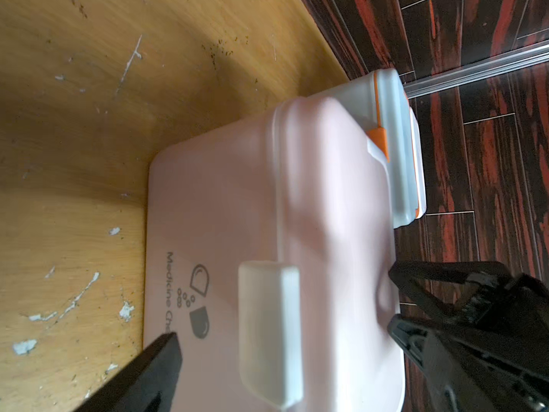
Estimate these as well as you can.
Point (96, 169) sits 185 mm from the camera.
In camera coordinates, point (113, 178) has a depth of 193 mm.
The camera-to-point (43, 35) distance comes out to 167 mm.
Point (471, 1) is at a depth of 463 mm.
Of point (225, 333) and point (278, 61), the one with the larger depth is point (278, 61).
